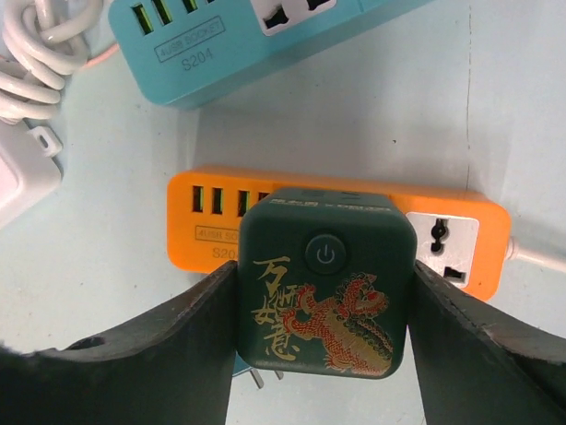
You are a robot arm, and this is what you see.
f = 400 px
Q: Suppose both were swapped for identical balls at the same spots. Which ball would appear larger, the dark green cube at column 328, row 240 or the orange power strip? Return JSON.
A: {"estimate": "the dark green cube"}
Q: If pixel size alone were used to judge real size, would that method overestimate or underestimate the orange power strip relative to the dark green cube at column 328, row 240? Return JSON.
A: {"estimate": "underestimate"}
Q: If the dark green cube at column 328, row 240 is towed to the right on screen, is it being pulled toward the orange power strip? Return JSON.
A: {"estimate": "no"}
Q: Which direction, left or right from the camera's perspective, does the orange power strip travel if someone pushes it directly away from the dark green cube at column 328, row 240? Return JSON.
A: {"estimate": "left"}
